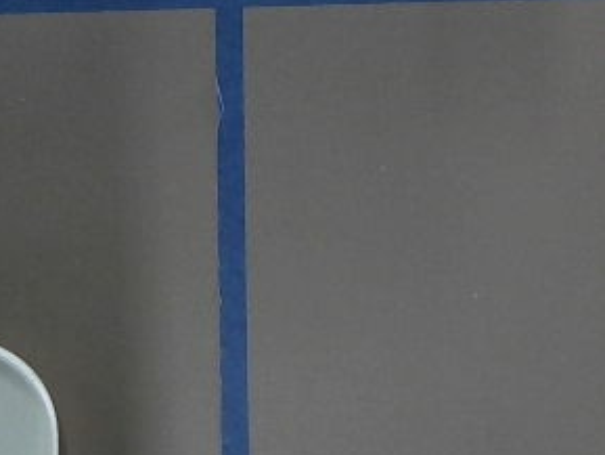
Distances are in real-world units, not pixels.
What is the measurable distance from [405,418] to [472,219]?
7.5cm

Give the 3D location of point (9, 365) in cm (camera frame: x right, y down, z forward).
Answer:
(-10.4, 4.9, 33.7)

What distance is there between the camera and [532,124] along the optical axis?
346 mm

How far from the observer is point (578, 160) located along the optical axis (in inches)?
13.66

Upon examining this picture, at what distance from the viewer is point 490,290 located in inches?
13.76

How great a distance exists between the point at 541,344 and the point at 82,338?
0.537 feet

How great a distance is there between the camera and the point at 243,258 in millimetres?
346

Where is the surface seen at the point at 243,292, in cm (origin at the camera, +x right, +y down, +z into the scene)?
(-2.1, 2.3, 34.7)

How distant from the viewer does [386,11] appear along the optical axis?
0.34 metres

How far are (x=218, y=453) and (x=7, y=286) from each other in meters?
0.10

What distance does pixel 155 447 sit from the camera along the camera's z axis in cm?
35.0

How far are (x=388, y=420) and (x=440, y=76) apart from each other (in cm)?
12.4

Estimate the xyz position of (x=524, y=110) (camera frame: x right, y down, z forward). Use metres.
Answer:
(0.077, -0.041, 0.345)

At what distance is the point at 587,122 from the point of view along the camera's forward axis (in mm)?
346

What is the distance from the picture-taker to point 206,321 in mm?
347

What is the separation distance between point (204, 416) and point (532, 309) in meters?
0.12

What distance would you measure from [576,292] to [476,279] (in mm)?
35

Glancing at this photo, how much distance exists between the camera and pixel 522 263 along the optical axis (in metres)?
0.35
